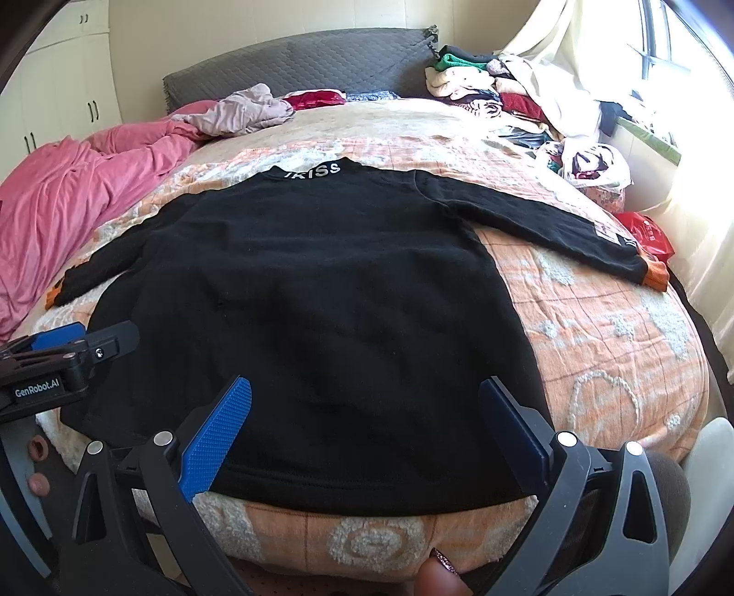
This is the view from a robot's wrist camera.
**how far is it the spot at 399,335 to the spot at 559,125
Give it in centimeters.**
Approximately 185.6 cm.

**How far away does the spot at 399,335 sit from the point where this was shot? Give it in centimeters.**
Approximately 19.4 cm.

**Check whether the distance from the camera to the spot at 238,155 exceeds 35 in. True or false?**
False.

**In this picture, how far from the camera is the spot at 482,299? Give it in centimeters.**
Approximately 20.3 cm.

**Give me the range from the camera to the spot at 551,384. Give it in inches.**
Approximately 6.3 in.

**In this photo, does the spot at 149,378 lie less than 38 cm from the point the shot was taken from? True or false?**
True.

